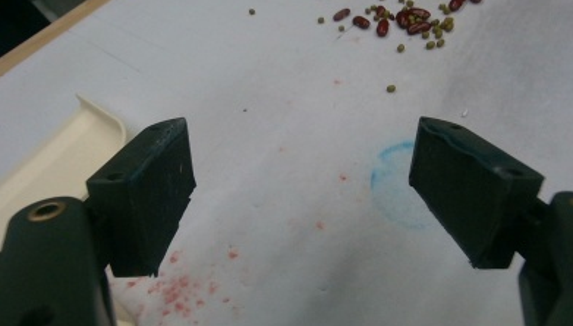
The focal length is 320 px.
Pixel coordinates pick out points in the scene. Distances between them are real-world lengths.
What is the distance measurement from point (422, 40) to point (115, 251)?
0.215 m

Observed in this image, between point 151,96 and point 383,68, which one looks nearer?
point 383,68

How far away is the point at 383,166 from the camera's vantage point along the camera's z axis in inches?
6.60

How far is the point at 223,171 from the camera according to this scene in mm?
190

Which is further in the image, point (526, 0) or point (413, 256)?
point (526, 0)

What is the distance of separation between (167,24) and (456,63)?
252 mm

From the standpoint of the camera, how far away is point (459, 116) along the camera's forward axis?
0.173 metres

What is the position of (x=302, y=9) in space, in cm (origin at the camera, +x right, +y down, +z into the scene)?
(1.3, -12.7, 26.2)

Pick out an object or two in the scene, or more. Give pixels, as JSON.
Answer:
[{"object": "faint blue ring", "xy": [396, 184]}]

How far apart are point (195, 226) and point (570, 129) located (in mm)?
197

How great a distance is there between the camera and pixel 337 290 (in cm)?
14.0

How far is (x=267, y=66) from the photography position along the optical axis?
23.2cm

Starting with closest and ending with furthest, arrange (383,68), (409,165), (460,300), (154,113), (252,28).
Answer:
1. (460,300)
2. (409,165)
3. (383,68)
4. (154,113)
5. (252,28)

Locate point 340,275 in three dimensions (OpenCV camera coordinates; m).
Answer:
(0.024, 0.050, 0.143)

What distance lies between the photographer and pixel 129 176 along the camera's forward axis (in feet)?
0.239

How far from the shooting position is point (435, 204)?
98 mm

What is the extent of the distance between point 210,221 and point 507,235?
5.34 inches

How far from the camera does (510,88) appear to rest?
0.175 metres
